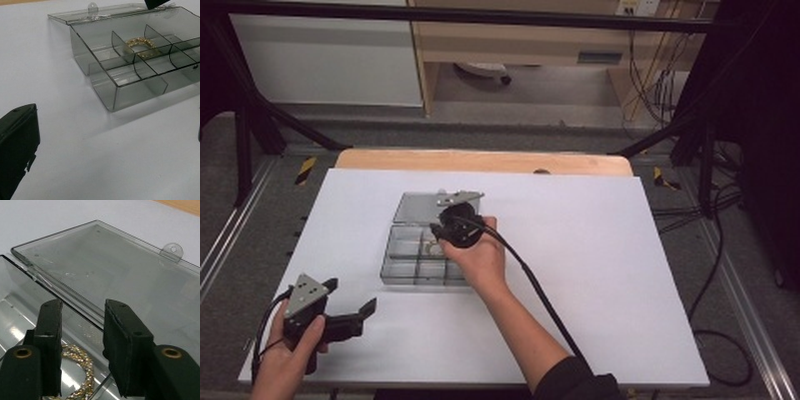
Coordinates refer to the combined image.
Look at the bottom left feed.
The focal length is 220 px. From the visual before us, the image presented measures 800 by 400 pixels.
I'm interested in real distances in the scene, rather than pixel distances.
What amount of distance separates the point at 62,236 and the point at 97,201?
0.080 m

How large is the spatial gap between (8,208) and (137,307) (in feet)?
0.712

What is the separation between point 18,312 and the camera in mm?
183

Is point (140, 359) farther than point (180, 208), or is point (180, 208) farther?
point (180, 208)

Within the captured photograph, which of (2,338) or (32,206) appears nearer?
(2,338)

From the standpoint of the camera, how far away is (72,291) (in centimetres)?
14.8

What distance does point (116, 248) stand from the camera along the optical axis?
0.235 m

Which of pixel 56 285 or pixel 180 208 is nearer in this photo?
pixel 56 285

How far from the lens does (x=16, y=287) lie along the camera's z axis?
18.6 cm

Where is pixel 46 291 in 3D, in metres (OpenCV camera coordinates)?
(-0.038, -0.006, 0.150)

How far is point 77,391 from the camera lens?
14.8 centimetres

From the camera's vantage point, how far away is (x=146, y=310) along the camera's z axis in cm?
19.2

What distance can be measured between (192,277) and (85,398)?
0.468ft

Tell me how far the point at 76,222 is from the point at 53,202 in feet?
0.183

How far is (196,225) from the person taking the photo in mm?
262

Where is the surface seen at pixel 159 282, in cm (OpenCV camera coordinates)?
(5.2, -1.5, 20.9)

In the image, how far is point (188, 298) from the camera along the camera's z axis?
0.656 feet
